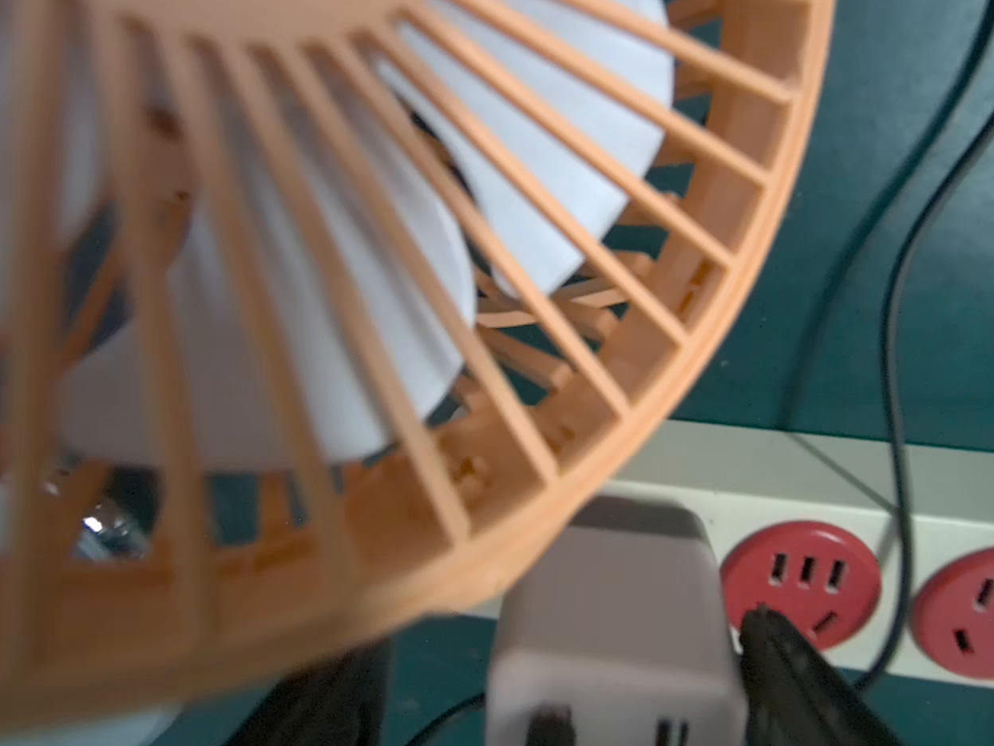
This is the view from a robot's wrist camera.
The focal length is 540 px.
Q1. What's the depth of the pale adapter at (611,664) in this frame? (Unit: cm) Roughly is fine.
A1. 8

